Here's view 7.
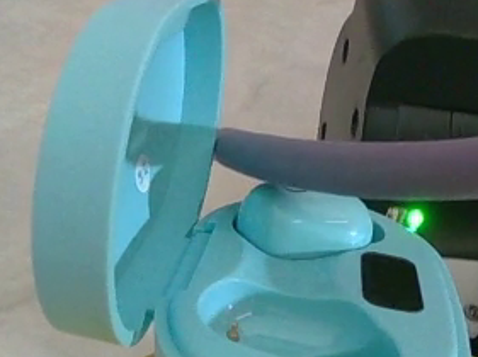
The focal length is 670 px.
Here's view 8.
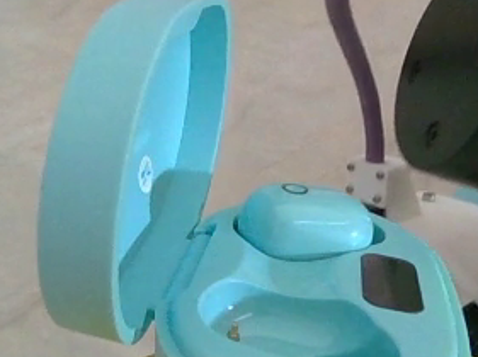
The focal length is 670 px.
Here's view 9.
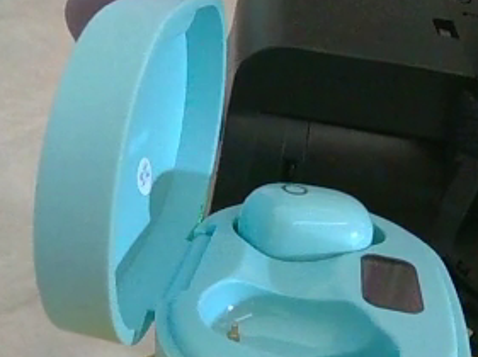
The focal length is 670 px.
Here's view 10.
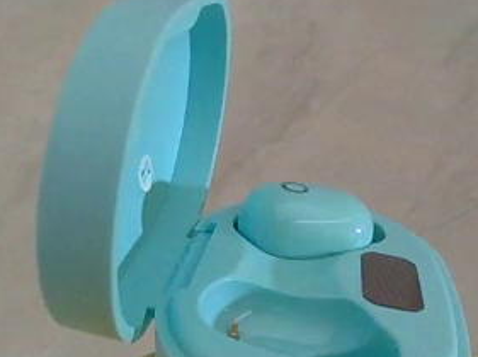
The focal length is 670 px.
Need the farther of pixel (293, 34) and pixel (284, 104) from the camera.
pixel (293, 34)
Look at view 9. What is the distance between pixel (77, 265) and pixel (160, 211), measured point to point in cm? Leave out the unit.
3.9
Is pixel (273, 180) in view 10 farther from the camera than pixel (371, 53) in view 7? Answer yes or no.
yes
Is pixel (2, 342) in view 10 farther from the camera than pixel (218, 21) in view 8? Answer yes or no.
yes
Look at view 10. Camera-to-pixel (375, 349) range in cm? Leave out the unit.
8.0
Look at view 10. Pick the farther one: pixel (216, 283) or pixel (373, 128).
pixel (373, 128)
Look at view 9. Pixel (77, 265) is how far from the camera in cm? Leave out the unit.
6.8
